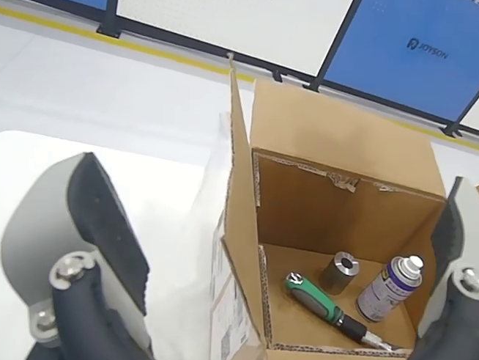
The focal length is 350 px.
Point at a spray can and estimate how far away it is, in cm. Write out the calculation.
Location: (402, 276)
Opposite edges: (379, 274), (404, 299)
Size in the image = √((404 - 379)² + (299 - 274)²) = 35 px
Physical size ≈ 4.3 cm
Depth = focal length × physical size / size in the image = 350 × 4.3 / 35 = 43.0 cm
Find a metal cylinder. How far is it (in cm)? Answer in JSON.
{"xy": [343, 268], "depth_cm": 47.2}
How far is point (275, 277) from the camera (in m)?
0.481
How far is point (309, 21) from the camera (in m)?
2.467
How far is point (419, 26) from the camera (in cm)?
259.9
